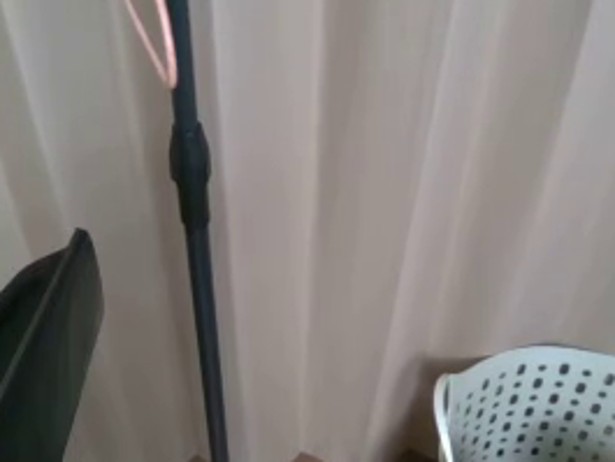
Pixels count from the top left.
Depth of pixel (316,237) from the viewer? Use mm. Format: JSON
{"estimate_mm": 1011}
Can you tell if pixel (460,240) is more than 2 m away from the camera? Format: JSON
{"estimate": false}
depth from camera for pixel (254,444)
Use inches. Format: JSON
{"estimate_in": 46.3}
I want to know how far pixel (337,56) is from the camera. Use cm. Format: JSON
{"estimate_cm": 83.8}
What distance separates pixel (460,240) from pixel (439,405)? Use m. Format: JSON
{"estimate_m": 0.218}
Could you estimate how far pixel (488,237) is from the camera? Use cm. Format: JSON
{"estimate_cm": 98.8}
